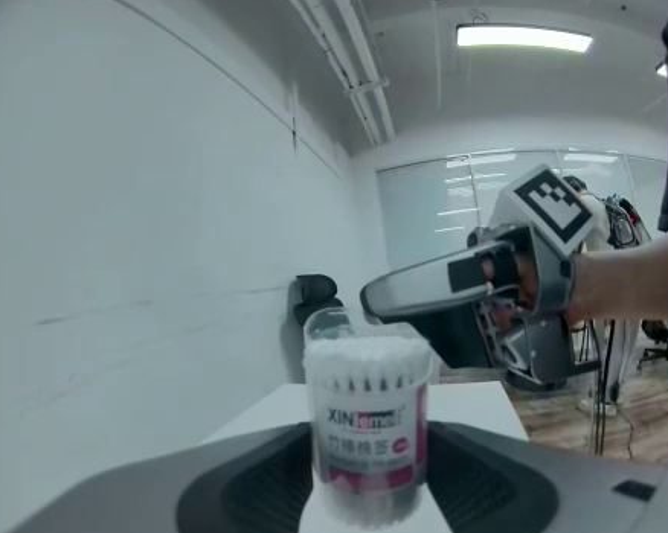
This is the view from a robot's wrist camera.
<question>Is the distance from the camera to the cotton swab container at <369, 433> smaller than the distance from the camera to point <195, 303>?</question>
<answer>yes</answer>
